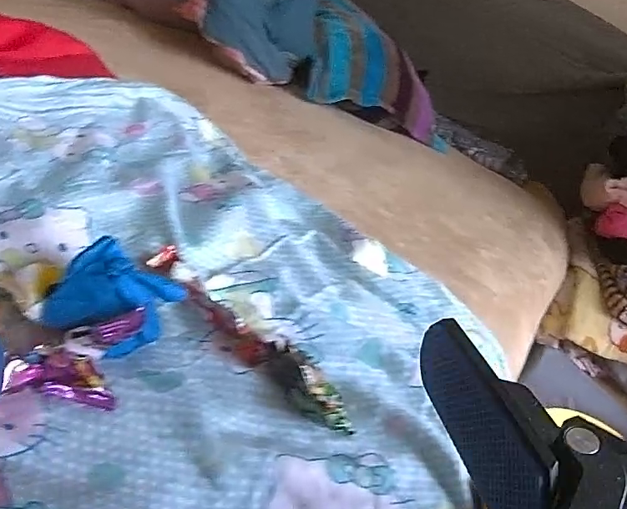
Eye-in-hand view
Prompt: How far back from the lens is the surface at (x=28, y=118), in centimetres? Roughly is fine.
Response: approx. 46 centimetres

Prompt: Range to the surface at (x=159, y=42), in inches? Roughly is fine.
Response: approx. 43 inches

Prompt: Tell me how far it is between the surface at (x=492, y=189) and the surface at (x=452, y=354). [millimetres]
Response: approx. 1139 millimetres

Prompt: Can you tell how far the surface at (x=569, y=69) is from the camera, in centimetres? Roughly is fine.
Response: approx. 143 centimetres

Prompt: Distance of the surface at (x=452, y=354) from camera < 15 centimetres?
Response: yep

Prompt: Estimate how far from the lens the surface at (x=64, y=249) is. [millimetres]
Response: approx. 335 millimetres

